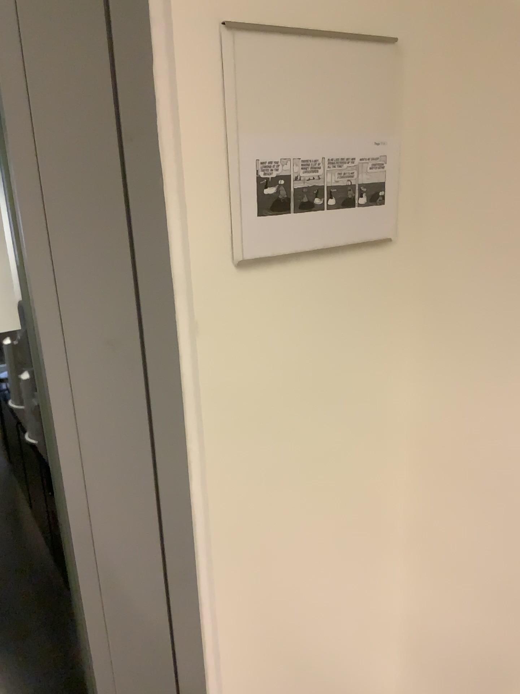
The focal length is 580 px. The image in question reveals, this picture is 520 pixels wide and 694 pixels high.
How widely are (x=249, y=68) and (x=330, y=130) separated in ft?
0.36

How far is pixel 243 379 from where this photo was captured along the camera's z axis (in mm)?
623

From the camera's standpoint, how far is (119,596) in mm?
629

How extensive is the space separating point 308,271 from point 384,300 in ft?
0.41

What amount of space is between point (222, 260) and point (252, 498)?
0.28m

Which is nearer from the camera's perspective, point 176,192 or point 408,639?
point 176,192

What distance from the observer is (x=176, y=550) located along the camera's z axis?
0.66 meters

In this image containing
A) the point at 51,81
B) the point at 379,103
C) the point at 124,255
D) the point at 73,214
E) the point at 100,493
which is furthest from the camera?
the point at 379,103

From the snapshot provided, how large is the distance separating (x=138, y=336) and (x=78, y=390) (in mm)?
76

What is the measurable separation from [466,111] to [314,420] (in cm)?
38

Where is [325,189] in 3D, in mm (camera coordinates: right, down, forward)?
(70, -159, 616)

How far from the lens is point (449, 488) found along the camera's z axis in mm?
733

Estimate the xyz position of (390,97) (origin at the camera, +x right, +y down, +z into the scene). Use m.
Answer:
(0.14, -0.27, 0.64)

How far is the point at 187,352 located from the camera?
0.57m

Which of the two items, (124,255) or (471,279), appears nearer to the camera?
(124,255)

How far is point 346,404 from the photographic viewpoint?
0.72 meters

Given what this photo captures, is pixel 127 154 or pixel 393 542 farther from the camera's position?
pixel 393 542

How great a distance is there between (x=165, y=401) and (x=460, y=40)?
18.9 inches

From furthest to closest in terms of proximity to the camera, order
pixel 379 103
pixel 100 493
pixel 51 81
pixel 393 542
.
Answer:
pixel 393 542, pixel 379 103, pixel 100 493, pixel 51 81

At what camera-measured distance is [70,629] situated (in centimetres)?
210

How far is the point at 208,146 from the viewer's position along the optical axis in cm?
53

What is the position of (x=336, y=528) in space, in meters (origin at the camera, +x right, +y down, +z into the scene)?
(0.10, 0.25, 0.76)

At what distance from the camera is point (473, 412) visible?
0.68m
